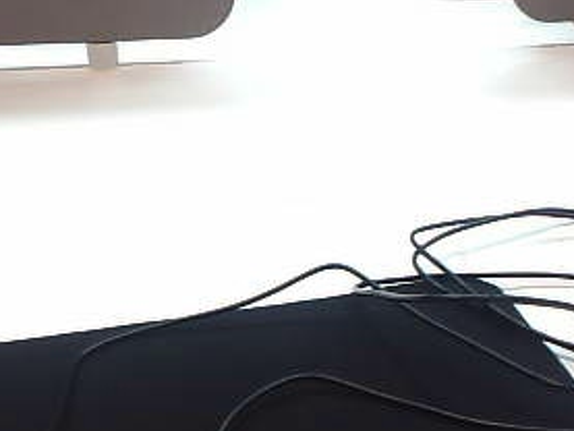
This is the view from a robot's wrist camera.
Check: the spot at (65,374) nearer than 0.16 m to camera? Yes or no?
No.
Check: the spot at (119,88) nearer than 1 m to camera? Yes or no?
Yes.
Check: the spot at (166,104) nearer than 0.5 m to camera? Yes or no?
No.
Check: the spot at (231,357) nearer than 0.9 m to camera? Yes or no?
Yes.
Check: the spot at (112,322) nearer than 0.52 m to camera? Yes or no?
Yes.
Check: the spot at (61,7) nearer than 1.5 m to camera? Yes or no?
Yes.
